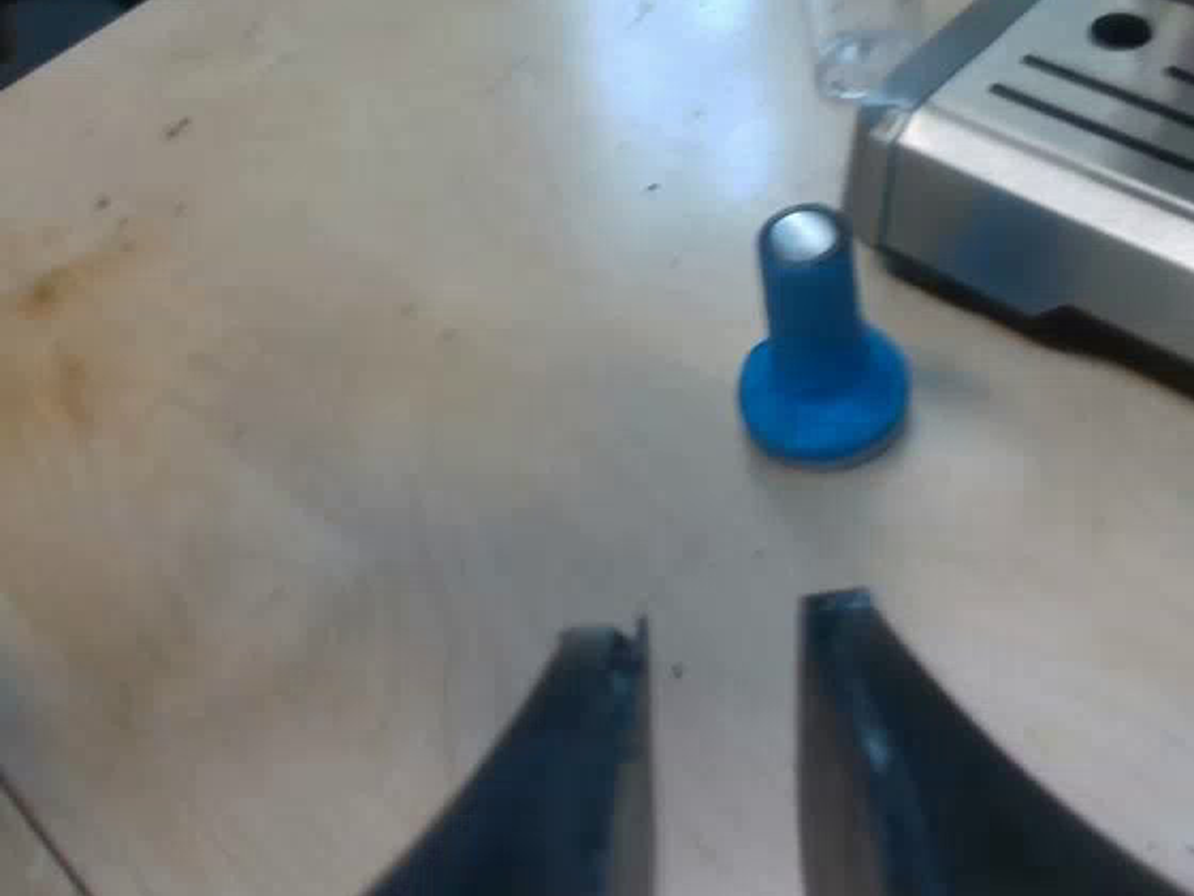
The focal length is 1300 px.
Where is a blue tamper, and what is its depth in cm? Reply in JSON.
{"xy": [821, 357], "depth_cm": 35.5}
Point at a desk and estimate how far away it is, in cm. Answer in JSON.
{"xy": [318, 304], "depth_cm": 45.7}
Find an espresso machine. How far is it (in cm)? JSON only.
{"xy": [1109, 178], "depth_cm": 35.0}
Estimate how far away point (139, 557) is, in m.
0.397
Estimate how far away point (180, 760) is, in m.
0.349
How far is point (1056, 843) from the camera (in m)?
0.077
